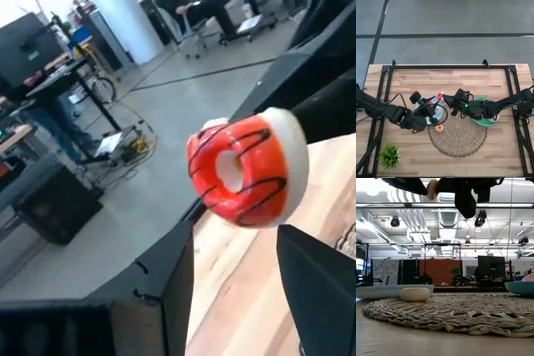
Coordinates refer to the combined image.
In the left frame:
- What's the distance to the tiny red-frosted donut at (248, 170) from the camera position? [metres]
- 0.094 m
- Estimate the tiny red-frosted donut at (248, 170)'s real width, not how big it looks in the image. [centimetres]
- 4.0 cm
